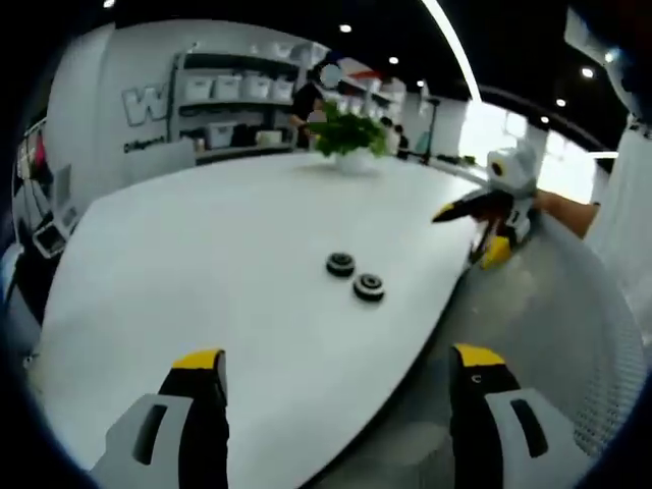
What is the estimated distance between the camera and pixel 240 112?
85.72 inches

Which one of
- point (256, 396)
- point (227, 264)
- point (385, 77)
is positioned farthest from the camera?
point (385, 77)

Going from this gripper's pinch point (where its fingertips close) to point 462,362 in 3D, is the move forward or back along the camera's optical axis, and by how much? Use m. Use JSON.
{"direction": "back", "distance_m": 0.033}

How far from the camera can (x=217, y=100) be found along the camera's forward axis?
1476 mm

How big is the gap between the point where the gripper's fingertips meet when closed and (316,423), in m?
0.094

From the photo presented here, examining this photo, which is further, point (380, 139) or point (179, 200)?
point (380, 139)

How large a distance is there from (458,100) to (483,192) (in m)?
5.346

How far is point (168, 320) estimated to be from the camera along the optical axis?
7.74 inches

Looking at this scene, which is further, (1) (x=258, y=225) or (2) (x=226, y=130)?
(2) (x=226, y=130)

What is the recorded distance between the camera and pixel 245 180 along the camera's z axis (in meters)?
0.692

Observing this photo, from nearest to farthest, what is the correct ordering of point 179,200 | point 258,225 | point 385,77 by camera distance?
point 258,225 → point 179,200 → point 385,77

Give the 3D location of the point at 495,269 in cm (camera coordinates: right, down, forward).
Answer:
(26.6, 3.2, 28.2)

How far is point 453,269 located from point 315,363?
1.010ft

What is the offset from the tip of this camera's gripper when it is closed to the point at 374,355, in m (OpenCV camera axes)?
(0.040, 0.053, 0.093)

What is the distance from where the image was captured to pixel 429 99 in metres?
1.643

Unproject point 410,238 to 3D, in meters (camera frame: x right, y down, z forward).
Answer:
(0.165, -0.024, 0.445)

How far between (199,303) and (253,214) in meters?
0.273

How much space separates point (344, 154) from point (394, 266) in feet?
2.189

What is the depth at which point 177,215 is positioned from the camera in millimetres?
426

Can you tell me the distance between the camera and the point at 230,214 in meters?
0.453

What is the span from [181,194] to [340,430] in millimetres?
721

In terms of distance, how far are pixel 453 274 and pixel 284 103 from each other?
2525 millimetres

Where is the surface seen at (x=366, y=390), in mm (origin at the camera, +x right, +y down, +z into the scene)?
(31, 133, 172)

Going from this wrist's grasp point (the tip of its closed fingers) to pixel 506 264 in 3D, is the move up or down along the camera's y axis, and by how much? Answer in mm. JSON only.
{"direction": "up", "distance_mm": 36}

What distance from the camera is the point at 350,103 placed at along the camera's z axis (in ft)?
9.703

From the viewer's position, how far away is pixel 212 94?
1.465 metres

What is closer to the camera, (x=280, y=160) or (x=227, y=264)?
(x=227, y=264)
